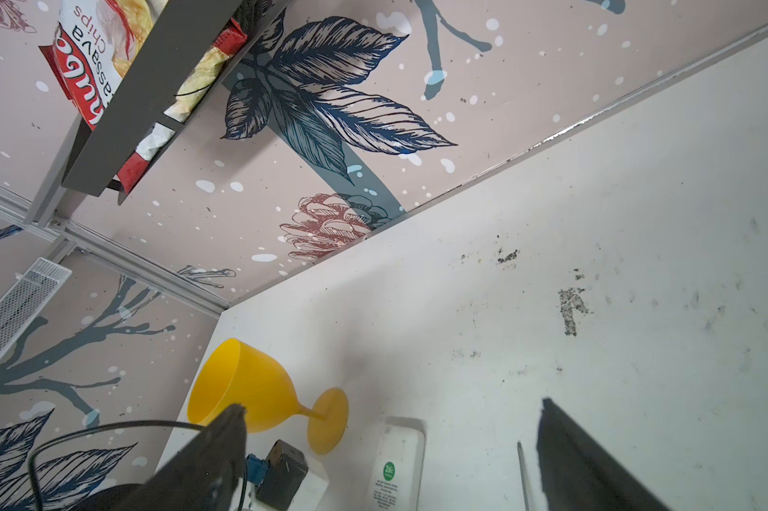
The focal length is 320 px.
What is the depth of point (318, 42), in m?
0.417
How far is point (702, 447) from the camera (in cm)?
21.3
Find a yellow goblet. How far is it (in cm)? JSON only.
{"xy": [242, 376], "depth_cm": 32.1}
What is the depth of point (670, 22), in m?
0.361
